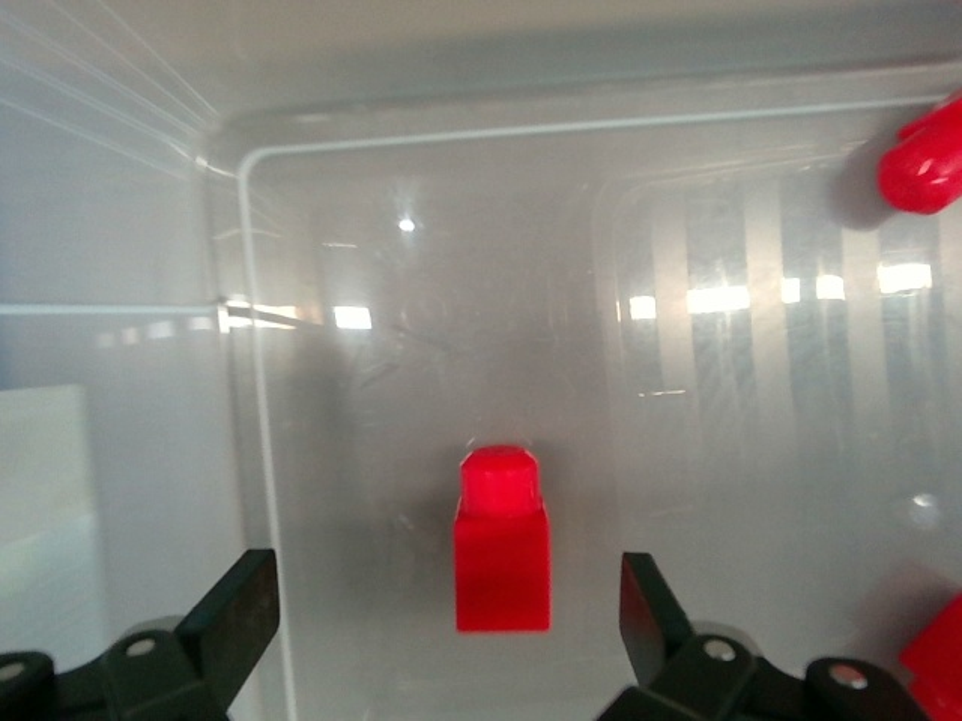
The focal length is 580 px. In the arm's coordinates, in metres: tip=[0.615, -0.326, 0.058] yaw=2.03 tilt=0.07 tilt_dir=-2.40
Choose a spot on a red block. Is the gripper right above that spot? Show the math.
Red block: pixel (502, 546)
Going straight down, the gripper lands at: (454, 563)
Offset right in the picture ≈ 0.015 m
Offset up in the picture ≈ 0.005 m
Picture right, in the arm's axes = (cos(yaw), sin(yaw)) = (cos(2.03), sin(2.03)) = (-0.443, 0.896)
Picture up, in the arm's axes = (-sin(yaw), cos(yaw)) = (-0.896, -0.443)
Move = offset right · picture right + offset up · picture up = 0.015 · (-0.443, 0.896) + 0.005 · (-0.896, -0.443) = (-0.011, 0.011) m
New position = tip + move = (0.615, -0.326) + (-0.011, 0.011) = (0.604, -0.315) m
Length of the move = √((-0.011)² + 0.011²) = 0.016 m
Lined up (within 0.02 m)? 0.016 < 0.02, so yes
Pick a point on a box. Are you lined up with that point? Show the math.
Box: pixel (378, 391)
Going straight down, the gripper lands at: (454, 563)
Offset right in the picture ≈ -0.032 m
Offset up in the picture ≈ 0.053 m
Picture right, in the arm's axes = (cos(yaw), sin(yaw)) = (cos(2.03), sin(2.03)) = (-0.443, 0.896)
Picture up, in the arm's axes = (-sin(yaw), cos(yaw)) = (-0.896, -0.443)
Move = offset right · picture right + offset up · picture up = -0.032 · (-0.443, 0.896) + 0.053 · (-0.896, -0.443) = (-0.033, -0.052) m
New position = tip + move = (0.615, -0.326) + (-0.033, -0.052) = (0.582, -0.378) m
Length of the move = √((-0.033)² + (-0.052)²) = 0.062 m
Lined up (within 0.02 m)? 0.062 ≥ 0.02, so no
